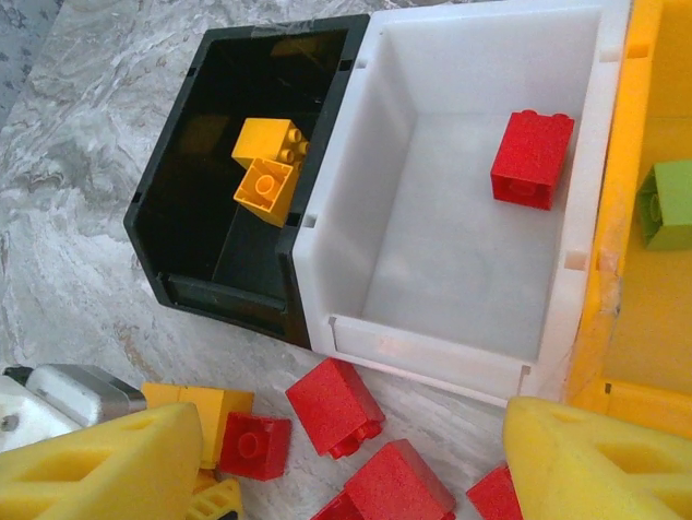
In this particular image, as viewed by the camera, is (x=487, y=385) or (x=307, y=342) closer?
(x=487, y=385)

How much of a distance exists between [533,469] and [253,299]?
184 millimetres

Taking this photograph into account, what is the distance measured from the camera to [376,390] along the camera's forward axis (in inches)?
9.58

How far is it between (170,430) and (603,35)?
210mm

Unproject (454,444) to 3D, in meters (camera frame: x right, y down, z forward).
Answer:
(0.056, 0.095, 0.219)

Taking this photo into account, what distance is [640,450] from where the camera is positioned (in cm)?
7.0

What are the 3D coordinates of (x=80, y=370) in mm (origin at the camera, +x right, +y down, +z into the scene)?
(-93, 39, 148)

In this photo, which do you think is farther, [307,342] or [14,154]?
[14,154]

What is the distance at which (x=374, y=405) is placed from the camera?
233 millimetres

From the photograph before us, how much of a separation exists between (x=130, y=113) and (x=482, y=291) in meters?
0.381

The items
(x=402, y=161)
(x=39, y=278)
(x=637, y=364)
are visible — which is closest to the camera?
(x=637, y=364)

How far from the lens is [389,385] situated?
0.791 ft

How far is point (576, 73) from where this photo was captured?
0.689ft

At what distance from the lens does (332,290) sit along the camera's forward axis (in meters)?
0.217

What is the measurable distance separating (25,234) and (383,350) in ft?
1.335

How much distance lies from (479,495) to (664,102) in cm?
21.1

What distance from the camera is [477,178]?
0.843 ft

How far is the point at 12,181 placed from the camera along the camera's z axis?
18.21 inches

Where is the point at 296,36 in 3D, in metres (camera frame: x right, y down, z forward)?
(-0.029, -0.131, 0.249)

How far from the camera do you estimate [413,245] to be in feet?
0.851

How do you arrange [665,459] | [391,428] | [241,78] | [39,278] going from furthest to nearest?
[39,278] > [241,78] > [391,428] > [665,459]

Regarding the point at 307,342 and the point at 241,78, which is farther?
the point at 241,78

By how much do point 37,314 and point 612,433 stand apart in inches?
17.40
